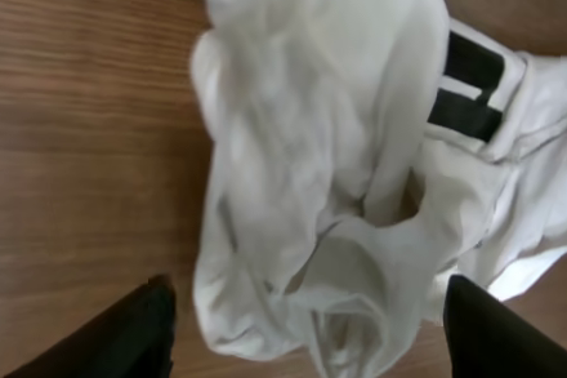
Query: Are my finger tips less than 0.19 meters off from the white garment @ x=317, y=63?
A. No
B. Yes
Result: B.
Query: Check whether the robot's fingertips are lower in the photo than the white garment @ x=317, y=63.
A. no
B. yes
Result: B.
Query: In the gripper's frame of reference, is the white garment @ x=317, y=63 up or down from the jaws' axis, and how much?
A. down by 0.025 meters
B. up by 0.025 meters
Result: B.
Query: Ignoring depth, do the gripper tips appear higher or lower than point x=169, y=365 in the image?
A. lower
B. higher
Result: B.
